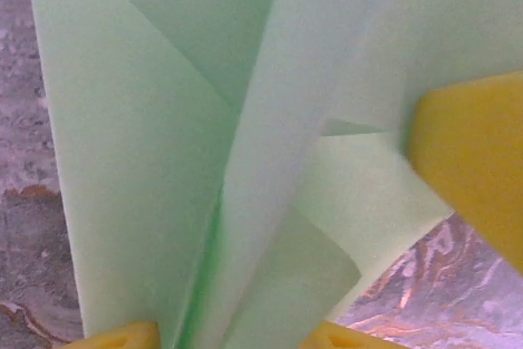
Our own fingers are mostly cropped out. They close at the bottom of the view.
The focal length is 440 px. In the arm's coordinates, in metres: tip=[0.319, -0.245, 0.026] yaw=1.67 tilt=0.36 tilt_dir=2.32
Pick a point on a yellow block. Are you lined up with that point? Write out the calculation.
Yellow block: pixel (491, 139)
Going straight down, the gripper lands at: (226, 344)
Error right in the picture ≈ 0.036 m
Error up in the picture ≈ 0.046 m
Picture right, in the arm's axes = (cos(yaw), sin(yaw)) = (cos(1.67), sin(1.67)) = (-0.099, 0.995)
Picture up, in the arm's axes = (-sin(yaw), cos(yaw)) = (-0.995, -0.099)
Move = error right × picture right + error up × picture up = 0.036 × (-0.099, 0.995) + 0.046 × (-0.995, -0.099) = (-0.049, 0.031) m
Target = tip + move = (0.319, -0.245) + (-0.049, 0.031) = (0.270, -0.214) m
Distance to move = √((-0.049)² + 0.031²) = 0.058 m
Lined up (within 0.02 m)? 0.058 ≥ 0.02, so no
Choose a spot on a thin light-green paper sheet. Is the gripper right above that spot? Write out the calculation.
Thin light-green paper sheet: pixel (241, 61)
Going straight down, the gripper lands at: (226, 344)
Error right in the picture ≈ 0.004 m
Error up in the picture ≈ 0.059 m
Picture right, in the arm's axes = (cos(yaw), sin(yaw)) = (cos(1.67), sin(1.67)) = (-0.099, 0.995)
Picture up, in the arm's axes = (-sin(yaw), cos(yaw)) = (-0.995, -0.099)
Move = error right × picture right + error up × picture up = 0.004 × (-0.099, 0.995) + 0.059 × (-0.995, -0.099) = (-0.059, -0.002) m
Target = tip + move = (0.319, -0.245) + (-0.059, -0.002) = (0.260, -0.247) m
Distance to move = √((-0.059)² + (-0.002)²) = 0.059 m
Lined up (within 0.02 m)? 0.059 ≥ 0.02, so no
